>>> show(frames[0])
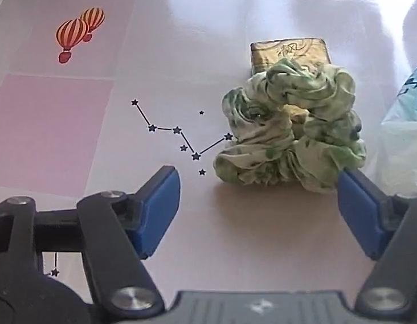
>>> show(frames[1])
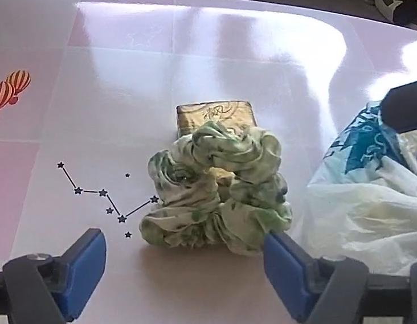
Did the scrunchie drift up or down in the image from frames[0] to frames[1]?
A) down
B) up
A
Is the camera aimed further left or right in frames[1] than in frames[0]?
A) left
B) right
B
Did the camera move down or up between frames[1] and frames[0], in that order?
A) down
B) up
A
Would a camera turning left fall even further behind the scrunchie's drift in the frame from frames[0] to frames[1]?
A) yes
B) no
B
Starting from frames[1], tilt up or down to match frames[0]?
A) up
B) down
B
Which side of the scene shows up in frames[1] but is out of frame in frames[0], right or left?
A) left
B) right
B
